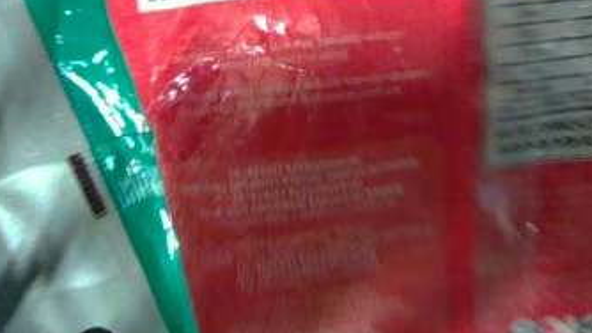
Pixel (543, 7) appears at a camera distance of 8.6 centimetres.
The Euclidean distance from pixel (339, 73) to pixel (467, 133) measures 2.3 centimetres.
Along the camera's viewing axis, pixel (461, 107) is 9.0 centimetres out.
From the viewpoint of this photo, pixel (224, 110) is 9.2 centimetres away.
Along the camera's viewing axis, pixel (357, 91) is 8.9 centimetres out.
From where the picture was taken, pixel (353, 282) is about 10.1 centimetres away.
